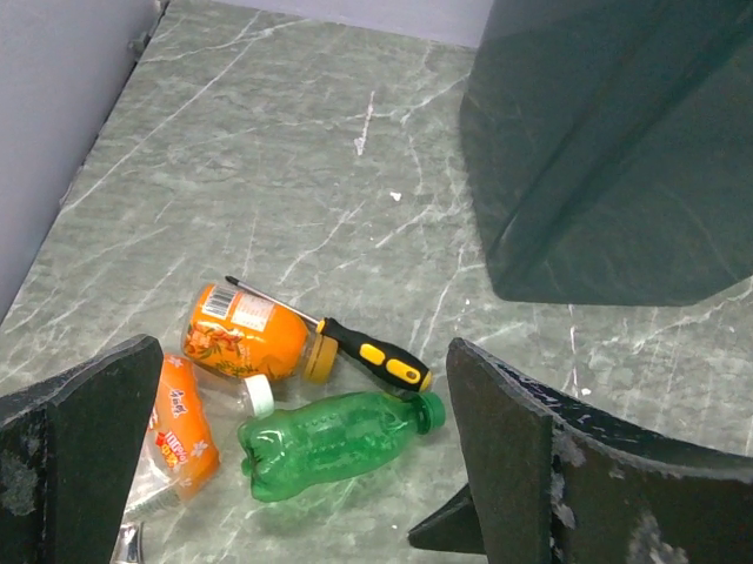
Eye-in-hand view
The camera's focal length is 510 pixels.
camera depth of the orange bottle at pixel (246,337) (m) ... 0.39
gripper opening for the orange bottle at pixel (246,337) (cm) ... 6
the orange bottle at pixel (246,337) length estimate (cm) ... 12
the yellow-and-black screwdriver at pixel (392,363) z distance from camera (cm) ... 42
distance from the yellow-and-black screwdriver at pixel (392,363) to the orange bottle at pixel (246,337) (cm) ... 12
